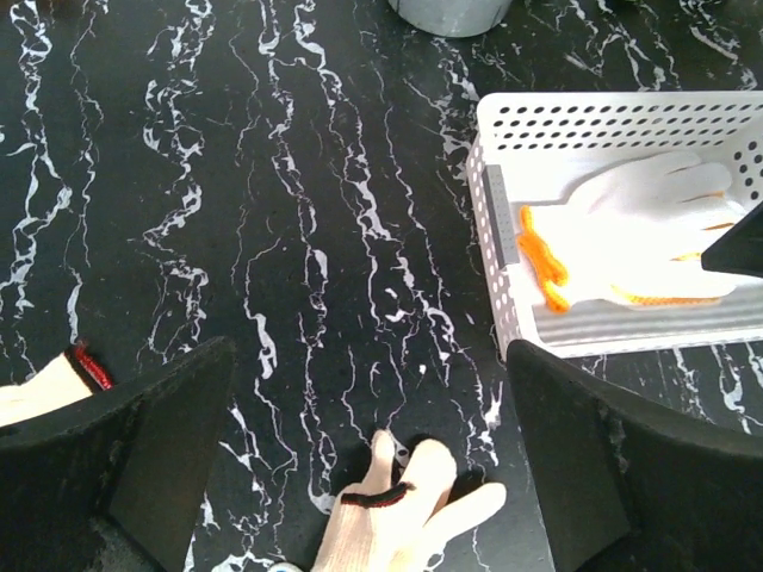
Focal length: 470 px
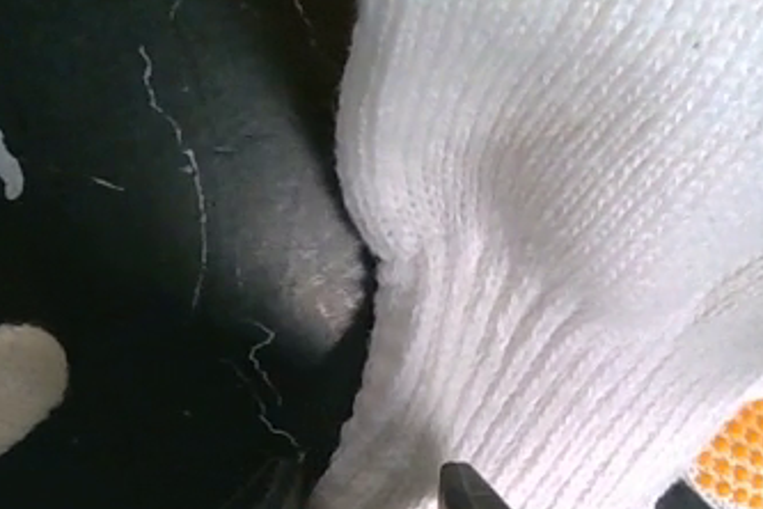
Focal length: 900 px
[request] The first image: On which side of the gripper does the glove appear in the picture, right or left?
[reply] Right.
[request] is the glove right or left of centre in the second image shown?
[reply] Right.
